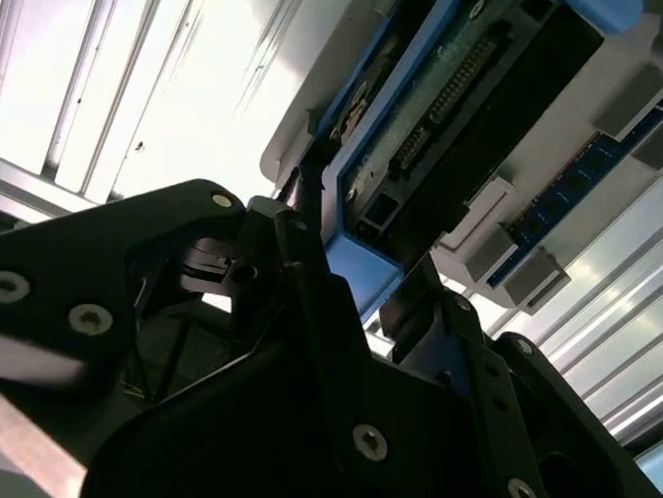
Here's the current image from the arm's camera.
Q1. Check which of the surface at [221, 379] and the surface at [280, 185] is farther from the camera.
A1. the surface at [280, 185]

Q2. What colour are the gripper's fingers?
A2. Black

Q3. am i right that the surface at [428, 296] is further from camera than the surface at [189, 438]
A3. yes

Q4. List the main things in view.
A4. Gripper, screws, electronic hardware, connector, ridged metallic surfaces

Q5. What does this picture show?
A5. A black robotic gripper is held close to a blue-framed piece of electronic hardware, with ridged metallic surfaces around it.

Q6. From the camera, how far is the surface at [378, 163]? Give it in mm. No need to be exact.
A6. 117 millimetres

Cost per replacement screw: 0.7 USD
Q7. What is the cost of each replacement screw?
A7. 0.7 USD

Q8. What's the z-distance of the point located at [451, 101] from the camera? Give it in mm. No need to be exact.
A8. 104 millimetres

